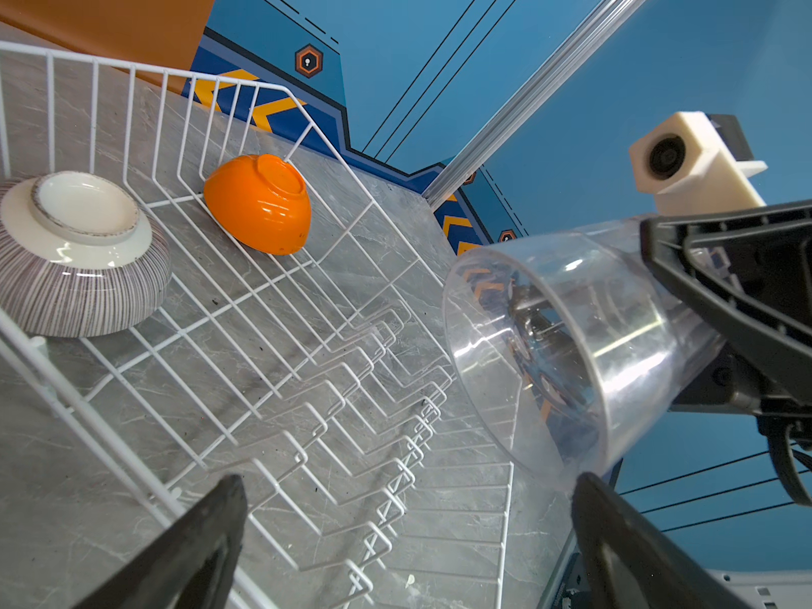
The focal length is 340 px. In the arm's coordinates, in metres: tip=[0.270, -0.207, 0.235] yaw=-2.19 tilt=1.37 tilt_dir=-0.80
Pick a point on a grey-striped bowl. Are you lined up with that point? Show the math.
Grey-striped bowl: pixel (63, 274)
Where the gripper would land if lowered straight down: below the image
Error right in the image ≈ -0.133 m
Error up in the image ≈ 0.123 m
Image right, in the arm's axes = (cos(yaw), sin(yaw)) = (cos(-2.19), sin(-2.19)) = (-0.580, -0.814)
Image up, in the arm's axes = (-sin(yaw), cos(yaw)) = (0.814, -0.580)
Move = error right × image right + error up × image up = -0.133 × (-0.580, -0.814) + 0.123 × (0.814, -0.580) = (0.177, 0.037) m
Goal = tip + move = (0.270, -0.207) + (0.177, 0.037) = (0.447, -0.170) m
Length of the move = √(0.177² + 0.037²) = 0.181 m
Lined up (within 0.02 m)? 0.181 ≥ 0.02, so no
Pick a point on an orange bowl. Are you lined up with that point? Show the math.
Orange bowl: pixel (259, 205)
Where the gripper would land if lowered straight down: below the image
Error right in the image ≈ -0.066 m
Error up in the image ≈ 0.282 m
Image right, in the arm's axes = (cos(yaw), sin(yaw)) = (cos(-2.19), sin(-2.19)) = (-0.580, -0.814)
Image up, in the arm's axes = (-sin(yaw), cos(yaw)) = (0.814, -0.580)
Move = error right × image right + error up × image up = -0.066 × (-0.580, -0.814) + 0.282 × (0.814, -0.580) = (0.268, -0.110) m
Goal = tip + move = (0.270, -0.207) + (0.268, -0.110) = (0.538, -0.317) m
Length of the move = √(0.268² + (-0.110)²) = 0.290 m
Lined up (within 0.02 m)? 0.290 ≥ 0.02, so no
